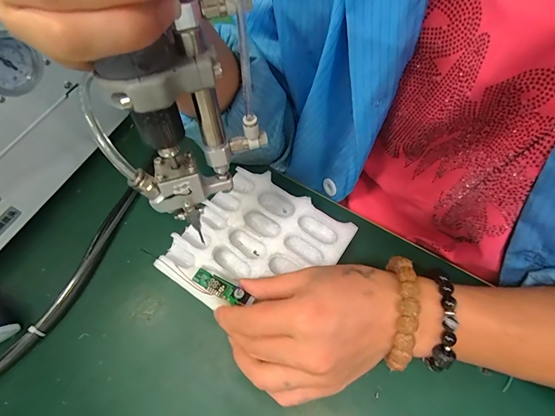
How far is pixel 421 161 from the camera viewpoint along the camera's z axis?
29.9 centimetres

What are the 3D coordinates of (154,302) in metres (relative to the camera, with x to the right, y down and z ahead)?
(-0.108, 0.084, 0.301)

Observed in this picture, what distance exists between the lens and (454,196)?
10.63 inches

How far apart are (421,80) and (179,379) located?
0.949 ft

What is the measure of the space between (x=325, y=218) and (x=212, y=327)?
135 mm

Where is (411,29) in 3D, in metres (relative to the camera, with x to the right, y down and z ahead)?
(0.082, -0.110, 0.210)

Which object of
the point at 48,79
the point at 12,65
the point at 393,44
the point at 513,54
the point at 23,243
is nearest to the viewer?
the point at 513,54

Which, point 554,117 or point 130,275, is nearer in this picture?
point 554,117

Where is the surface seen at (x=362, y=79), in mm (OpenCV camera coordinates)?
(59, -89, 235)

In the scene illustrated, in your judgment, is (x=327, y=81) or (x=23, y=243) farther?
(x=23, y=243)

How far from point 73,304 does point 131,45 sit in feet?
0.842

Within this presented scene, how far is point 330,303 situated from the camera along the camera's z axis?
21.1cm

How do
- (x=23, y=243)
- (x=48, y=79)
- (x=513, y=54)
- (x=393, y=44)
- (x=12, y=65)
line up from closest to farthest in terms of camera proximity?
(x=513, y=54) → (x=393, y=44) → (x=12, y=65) → (x=48, y=79) → (x=23, y=243)

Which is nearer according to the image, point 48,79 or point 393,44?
point 393,44

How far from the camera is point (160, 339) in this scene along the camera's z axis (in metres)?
0.285

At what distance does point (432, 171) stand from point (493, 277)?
10.6 cm

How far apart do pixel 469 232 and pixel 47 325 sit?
34.7cm

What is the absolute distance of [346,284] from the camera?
228mm

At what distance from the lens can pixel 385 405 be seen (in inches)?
10.30

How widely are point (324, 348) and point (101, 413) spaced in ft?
0.609

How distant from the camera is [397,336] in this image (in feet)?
0.739

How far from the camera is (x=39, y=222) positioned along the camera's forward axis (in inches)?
13.00

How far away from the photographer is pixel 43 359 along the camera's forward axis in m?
0.279
